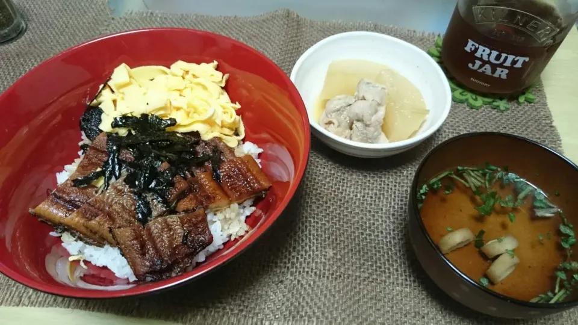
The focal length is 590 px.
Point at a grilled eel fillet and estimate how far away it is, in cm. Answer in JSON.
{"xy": [121, 210], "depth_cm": 34.5}
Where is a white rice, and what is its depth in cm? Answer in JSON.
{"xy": [215, 219], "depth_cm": 36.5}
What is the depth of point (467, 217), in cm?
37.5
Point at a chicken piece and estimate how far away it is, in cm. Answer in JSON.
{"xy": [357, 114], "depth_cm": 41.9}
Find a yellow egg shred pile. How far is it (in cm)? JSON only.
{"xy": [173, 99], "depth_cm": 39.8}
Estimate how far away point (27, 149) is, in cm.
37.2
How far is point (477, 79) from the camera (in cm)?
45.9
